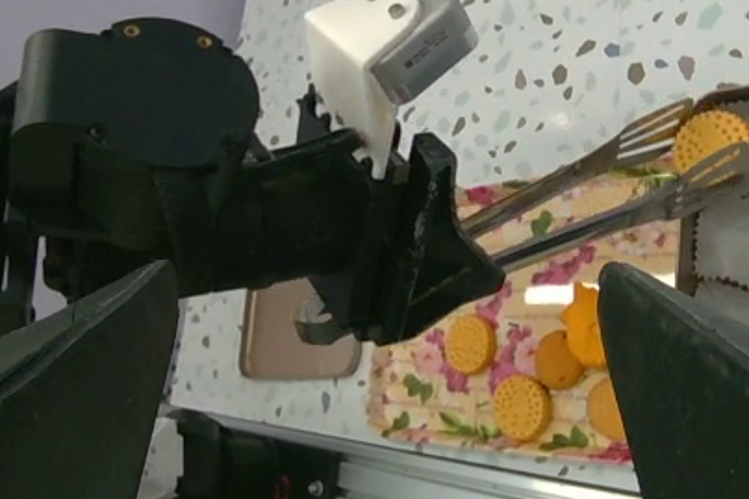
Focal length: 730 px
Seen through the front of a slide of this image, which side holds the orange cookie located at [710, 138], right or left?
right

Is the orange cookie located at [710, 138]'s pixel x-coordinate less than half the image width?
no

